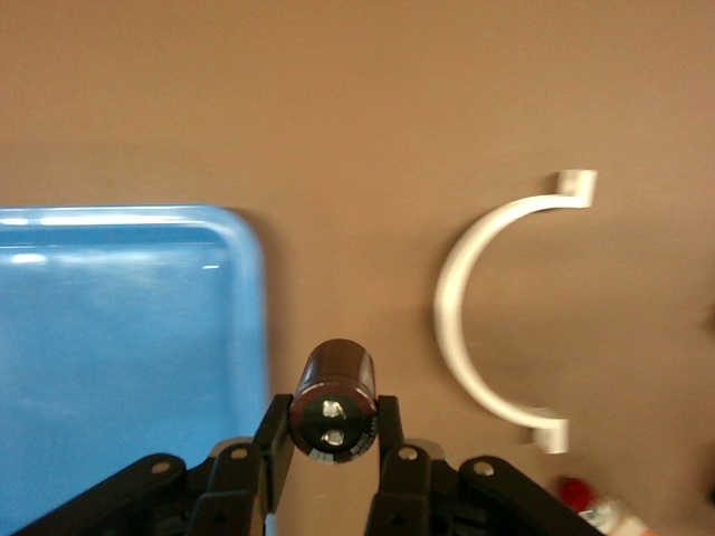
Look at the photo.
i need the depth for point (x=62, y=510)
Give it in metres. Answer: Looks like 0.093 metres.
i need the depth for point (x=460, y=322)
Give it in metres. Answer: Looks like 0.302 metres.
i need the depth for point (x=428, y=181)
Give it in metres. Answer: Looks like 0.295 metres.
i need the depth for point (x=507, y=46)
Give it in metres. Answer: Looks like 0.293 metres.
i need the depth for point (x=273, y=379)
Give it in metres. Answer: Looks like 0.295 metres.
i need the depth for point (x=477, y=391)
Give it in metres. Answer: Looks like 0.291 metres.
